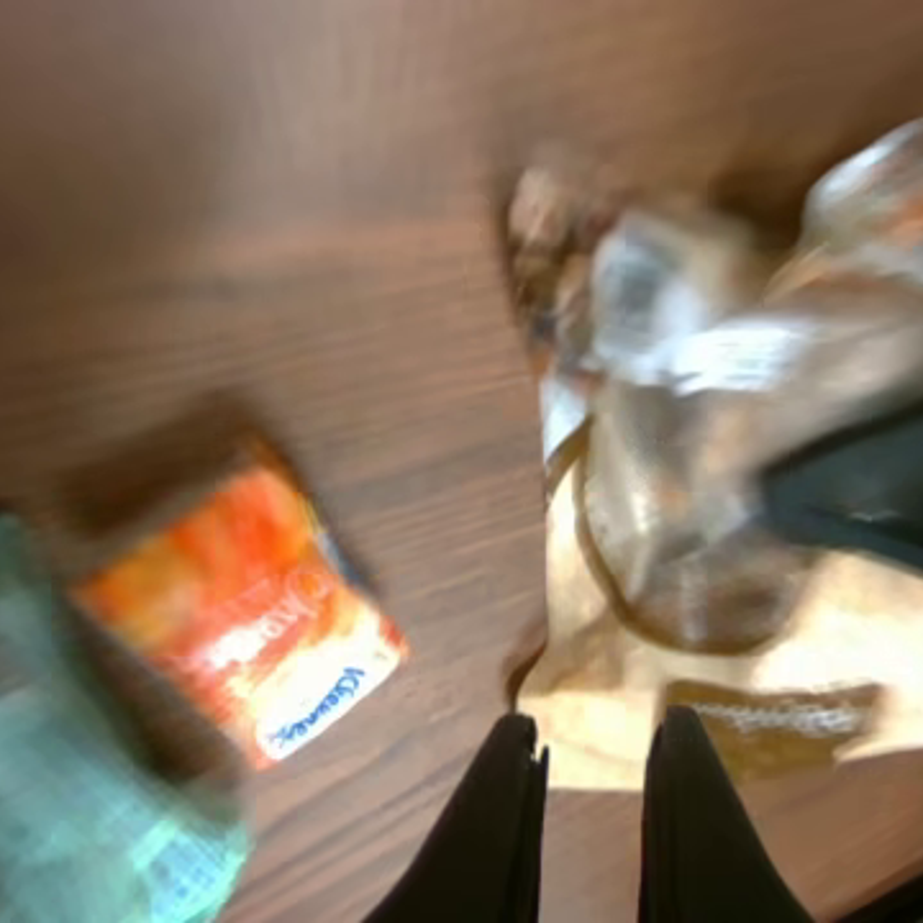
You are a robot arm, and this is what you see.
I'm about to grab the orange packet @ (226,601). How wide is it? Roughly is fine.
5 cm
